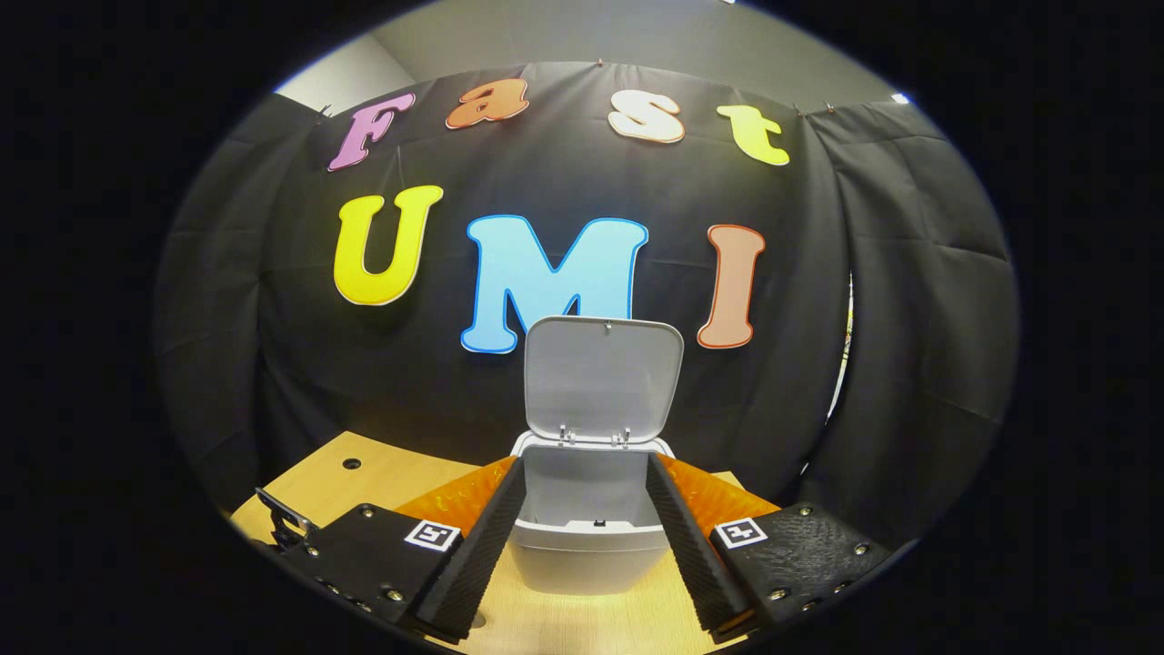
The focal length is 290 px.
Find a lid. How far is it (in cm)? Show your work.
Position in the image: (604, 362)
Opposite edges: (525, 375), (674, 384)
Span in pixels = √((674 - 525)² + (384 - 375)²) = 149 px
Physical span ≈ 18.4 cm
Depth = focal length × physical span / span in pixels = 290 × 18.4 / 149 = 35.8 cm
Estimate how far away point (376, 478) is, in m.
0.459
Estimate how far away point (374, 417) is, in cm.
56.5
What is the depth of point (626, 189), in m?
0.513
